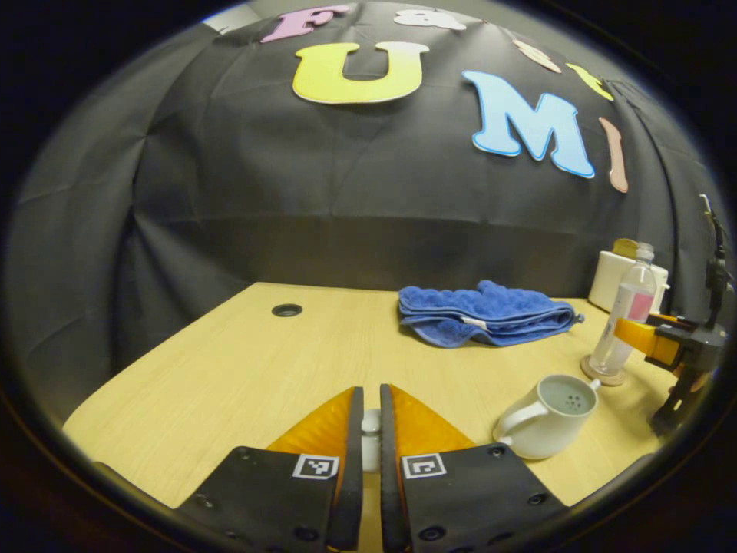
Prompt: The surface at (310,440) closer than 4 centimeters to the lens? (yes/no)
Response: no

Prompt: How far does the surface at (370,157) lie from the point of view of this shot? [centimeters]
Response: approximately 46.6 centimeters

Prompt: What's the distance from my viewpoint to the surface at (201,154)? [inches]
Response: approximately 17.0 inches

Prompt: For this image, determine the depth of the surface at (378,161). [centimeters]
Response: approximately 46.8 centimeters

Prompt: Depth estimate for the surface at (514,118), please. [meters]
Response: approximately 0.404 meters

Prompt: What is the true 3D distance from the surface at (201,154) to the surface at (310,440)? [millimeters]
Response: approximately 673 millimeters

